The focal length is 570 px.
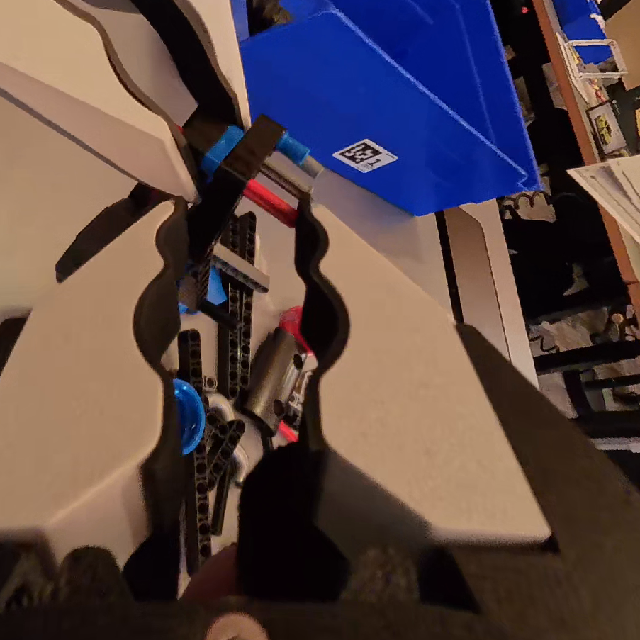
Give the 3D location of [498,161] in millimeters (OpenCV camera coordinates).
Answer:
(122, -117, 416)

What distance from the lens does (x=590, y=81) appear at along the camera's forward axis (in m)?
1.994

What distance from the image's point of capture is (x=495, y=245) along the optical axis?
26.52 inches

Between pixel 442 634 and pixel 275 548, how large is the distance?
235 millimetres

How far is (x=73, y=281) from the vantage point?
95 millimetres

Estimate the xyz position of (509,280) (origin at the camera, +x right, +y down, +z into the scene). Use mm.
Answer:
(202, -52, 671)

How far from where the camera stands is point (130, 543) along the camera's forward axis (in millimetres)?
75

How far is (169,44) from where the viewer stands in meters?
0.128

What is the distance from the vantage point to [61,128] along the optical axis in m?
0.112

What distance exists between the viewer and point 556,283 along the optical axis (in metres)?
2.202

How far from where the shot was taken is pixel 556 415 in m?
0.084

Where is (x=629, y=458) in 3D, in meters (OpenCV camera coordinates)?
(0.650, 0.283, 1.397)

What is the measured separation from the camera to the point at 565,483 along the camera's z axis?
0.076 metres
